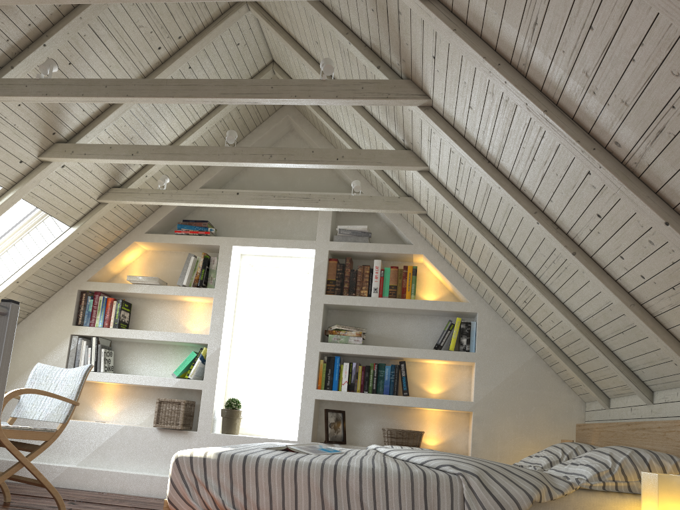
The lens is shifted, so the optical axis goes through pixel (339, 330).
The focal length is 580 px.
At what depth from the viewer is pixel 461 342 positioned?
153 inches

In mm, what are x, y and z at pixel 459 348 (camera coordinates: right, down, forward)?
(806, 122, 3948)

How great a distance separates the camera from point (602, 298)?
2.34m

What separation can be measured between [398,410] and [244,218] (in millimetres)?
1832

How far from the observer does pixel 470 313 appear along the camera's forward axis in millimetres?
3925

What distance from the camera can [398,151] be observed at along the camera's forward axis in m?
2.92

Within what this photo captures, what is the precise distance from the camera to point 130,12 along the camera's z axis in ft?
9.37

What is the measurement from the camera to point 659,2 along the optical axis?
1.09 metres

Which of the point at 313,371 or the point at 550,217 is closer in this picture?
the point at 550,217

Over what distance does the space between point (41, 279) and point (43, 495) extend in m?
1.47

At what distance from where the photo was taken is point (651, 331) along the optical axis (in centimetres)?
211

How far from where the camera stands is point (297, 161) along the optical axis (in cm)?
298

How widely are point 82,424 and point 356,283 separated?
2.16 metres

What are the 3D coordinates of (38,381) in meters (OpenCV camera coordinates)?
(-1.70, 0.29, 3.30)

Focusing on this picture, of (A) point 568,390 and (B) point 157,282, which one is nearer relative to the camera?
(A) point 568,390

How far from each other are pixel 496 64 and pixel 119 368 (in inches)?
139

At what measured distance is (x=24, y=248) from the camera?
3828 millimetres

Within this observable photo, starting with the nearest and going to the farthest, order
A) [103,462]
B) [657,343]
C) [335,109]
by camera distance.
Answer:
[657,343], [335,109], [103,462]

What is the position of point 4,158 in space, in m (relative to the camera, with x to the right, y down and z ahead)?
(-1.75, -0.90, 3.04)

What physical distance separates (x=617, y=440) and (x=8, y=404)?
156 inches

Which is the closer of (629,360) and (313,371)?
(629,360)

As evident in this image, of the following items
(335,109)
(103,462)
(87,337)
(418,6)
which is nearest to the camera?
(418,6)

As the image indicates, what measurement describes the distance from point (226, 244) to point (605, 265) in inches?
108
